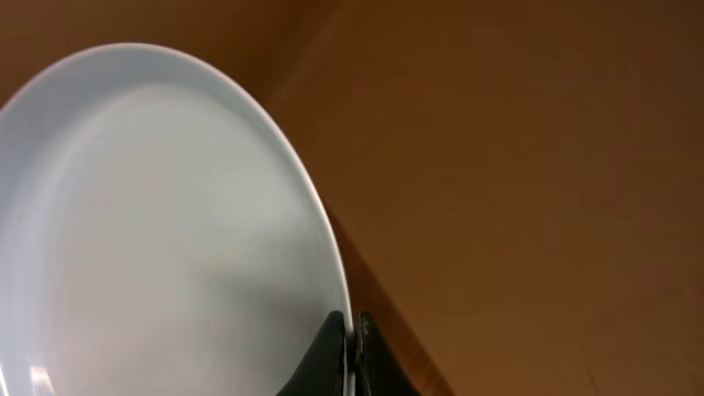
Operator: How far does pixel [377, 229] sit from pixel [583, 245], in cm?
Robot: roughly 27.7 centimeters
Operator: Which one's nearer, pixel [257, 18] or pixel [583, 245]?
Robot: pixel [583, 245]
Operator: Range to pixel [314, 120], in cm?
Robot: roughly 60.9 centimeters
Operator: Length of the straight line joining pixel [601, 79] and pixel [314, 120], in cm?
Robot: roughly 40.2 centimeters
